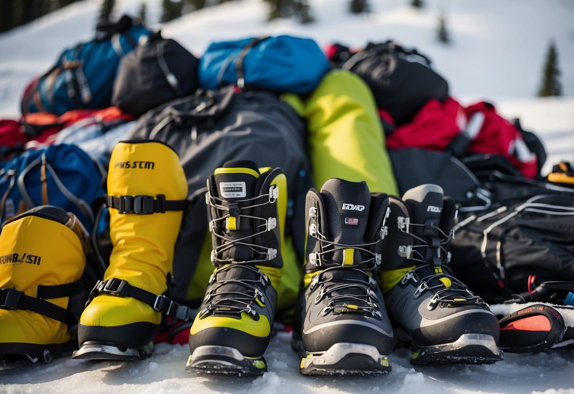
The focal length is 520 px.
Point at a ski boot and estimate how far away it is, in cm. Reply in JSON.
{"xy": [136, 254], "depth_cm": 80.1}
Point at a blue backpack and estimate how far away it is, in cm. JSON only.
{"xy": [264, 64], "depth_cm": 113.6}
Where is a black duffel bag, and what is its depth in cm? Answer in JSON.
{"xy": [221, 143], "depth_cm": 96.5}
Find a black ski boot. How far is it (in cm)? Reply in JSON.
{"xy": [241, 270], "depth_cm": 76.5}
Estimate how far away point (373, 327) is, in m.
0.655
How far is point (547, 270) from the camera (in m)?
0.823
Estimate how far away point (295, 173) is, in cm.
97.2
